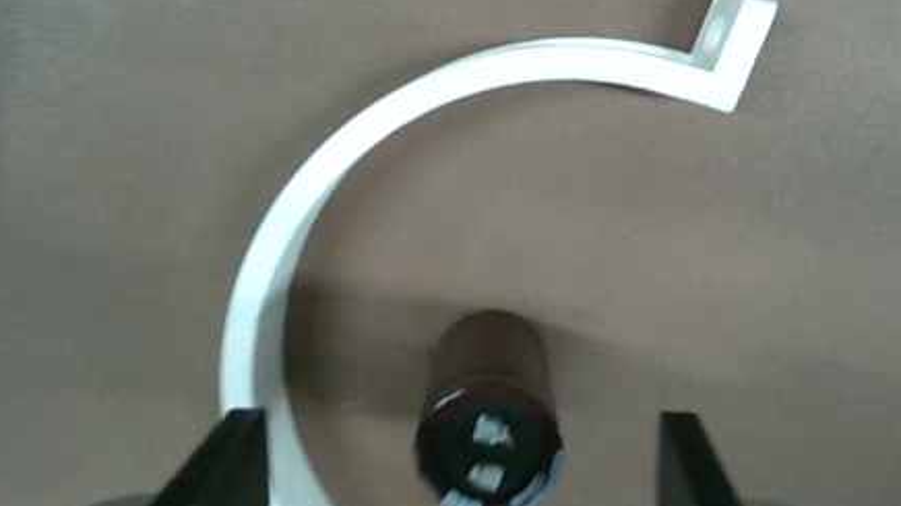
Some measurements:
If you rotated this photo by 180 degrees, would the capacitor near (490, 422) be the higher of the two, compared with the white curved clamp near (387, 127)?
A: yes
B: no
A
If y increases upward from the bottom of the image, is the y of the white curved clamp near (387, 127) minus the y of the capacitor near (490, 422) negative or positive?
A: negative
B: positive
B
